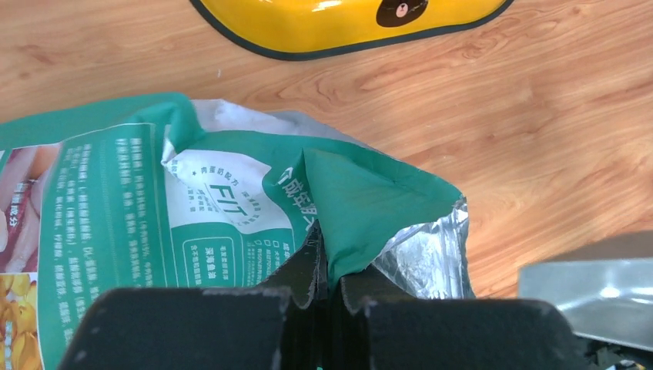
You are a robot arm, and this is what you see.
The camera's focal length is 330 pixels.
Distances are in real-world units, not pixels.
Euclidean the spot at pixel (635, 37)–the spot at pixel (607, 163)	6.3 inches
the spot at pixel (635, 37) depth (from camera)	16.4 inches
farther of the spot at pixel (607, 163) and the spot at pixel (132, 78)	the spot at pixel (607, 163)
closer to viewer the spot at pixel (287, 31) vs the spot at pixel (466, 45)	the spot at pixel (287, 31)
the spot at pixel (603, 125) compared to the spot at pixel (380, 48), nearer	the spot at pixel (380, 48)
